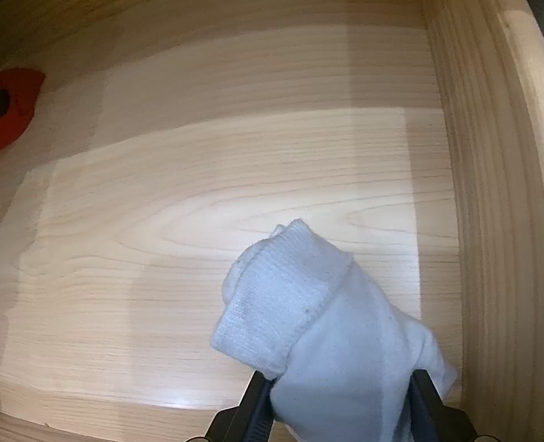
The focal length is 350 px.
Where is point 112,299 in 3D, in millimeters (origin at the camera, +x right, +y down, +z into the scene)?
(-89, 38, 170)

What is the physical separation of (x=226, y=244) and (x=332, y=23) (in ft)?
0.489

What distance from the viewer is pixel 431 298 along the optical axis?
14.4 centimetres

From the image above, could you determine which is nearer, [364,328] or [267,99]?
[364,328]

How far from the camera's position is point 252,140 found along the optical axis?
0.176m

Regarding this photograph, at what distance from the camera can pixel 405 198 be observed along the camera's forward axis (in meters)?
0.157

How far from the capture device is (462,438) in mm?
62

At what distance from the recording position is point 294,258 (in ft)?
0.348

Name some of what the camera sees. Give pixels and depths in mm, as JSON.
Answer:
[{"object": "pale pine-wood drawer", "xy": [204, 180], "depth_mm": 176}]

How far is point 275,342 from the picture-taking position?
0.097m

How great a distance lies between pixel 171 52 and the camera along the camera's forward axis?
0.668ft

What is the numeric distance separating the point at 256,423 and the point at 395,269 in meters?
0.098

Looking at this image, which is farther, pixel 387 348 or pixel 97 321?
pixel 97 321

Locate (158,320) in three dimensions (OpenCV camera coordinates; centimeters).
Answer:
(-5.9, 4.8, 16.3)

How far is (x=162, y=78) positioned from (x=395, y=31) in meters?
0.144

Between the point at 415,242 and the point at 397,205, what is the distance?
0.020 meters

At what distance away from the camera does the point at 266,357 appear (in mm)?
97
